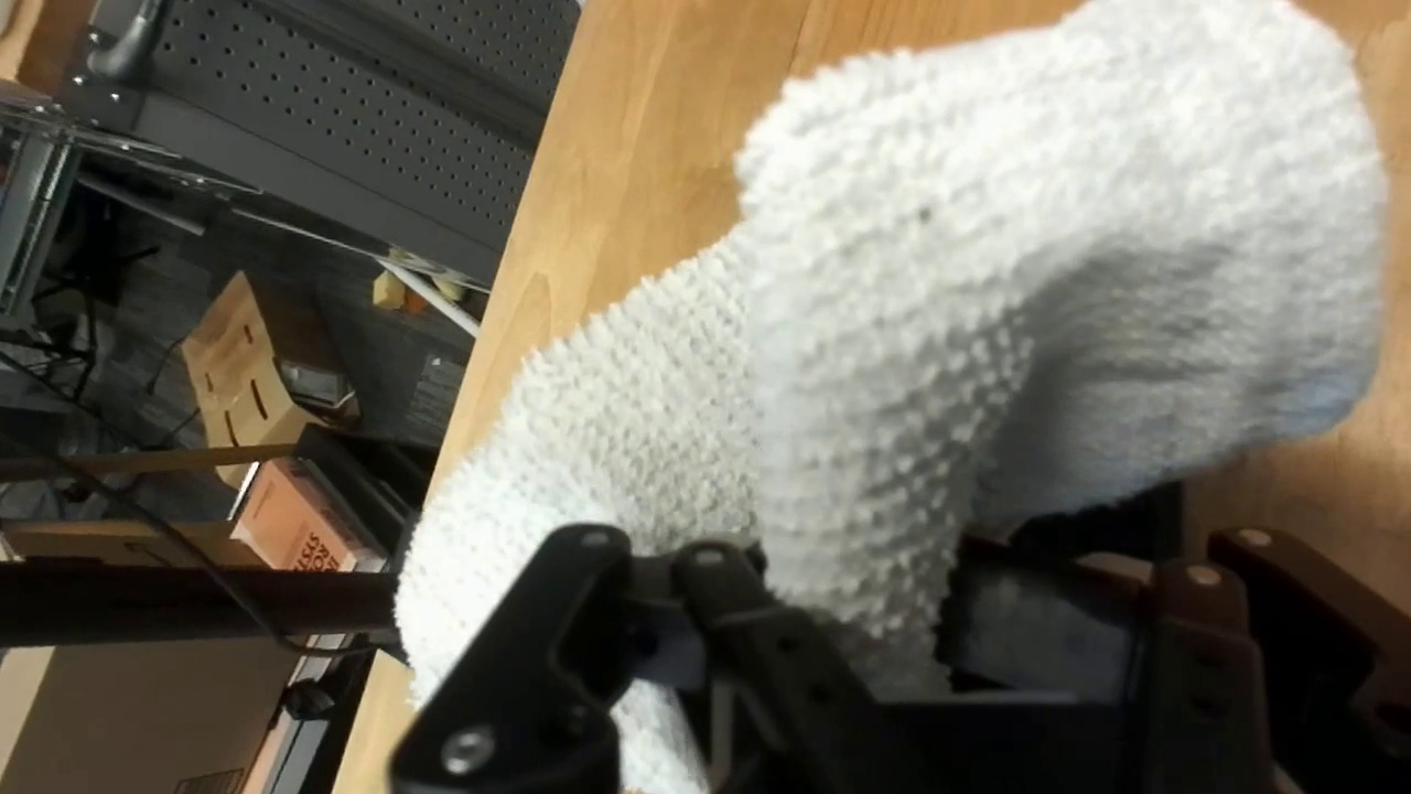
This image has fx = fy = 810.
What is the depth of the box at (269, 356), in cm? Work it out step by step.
Actual span ≈ 35.8 cm
Opposite edges: (192, 382), (329, 336)
Span in the image = √((329 - 192)² + (382 - 336)²) = 145 px
Depth = focal length × actual span / span in the image = 810 × 35.8 / 145 = 200.0 cm
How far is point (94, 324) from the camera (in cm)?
282.3
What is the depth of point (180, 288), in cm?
261.6
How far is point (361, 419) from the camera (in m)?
2.011
